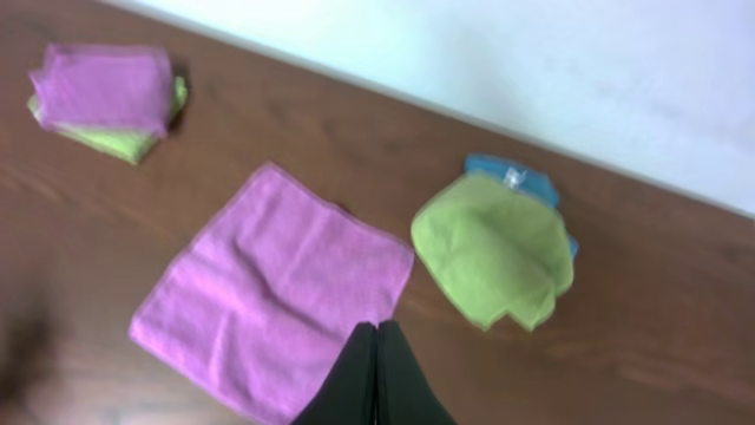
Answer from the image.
the green cloth at pixel [488, 234] width, estimated: 9.0 in.
distance from camera to the purple cloth at pixel [287, 273]: 20.9 in.
